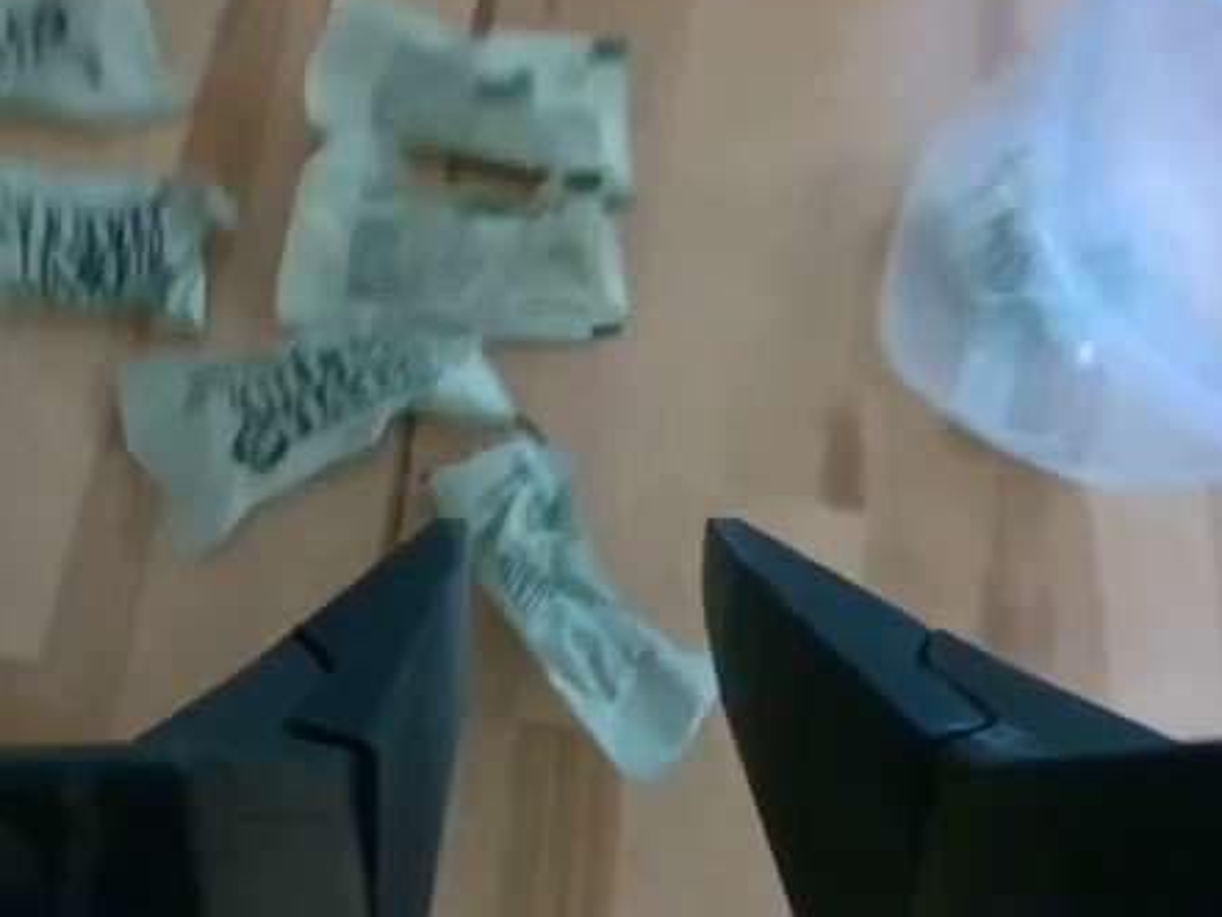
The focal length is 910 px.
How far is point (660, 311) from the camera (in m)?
0.165
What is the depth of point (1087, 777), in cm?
4.8
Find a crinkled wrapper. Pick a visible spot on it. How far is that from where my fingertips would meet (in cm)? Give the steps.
Where the fingertips would meet: at (608, 566), depth ≈ 10.9 cm
Crinkled wrapper: at (563, 585), depth ≈ 13.5 cm
Ahead = object depth - fingertip depth = 13.5 - 10.9 = 2.6 cm
Right of the fingertips ≈ -0.4 cm
Down from the fingertips ≈ 0.7 cm
Total distance = √(ahead² + right² + down²) = √(2.6² + (-0.4)² + 0.7²) = 2.7 cm
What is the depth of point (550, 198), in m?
0.158
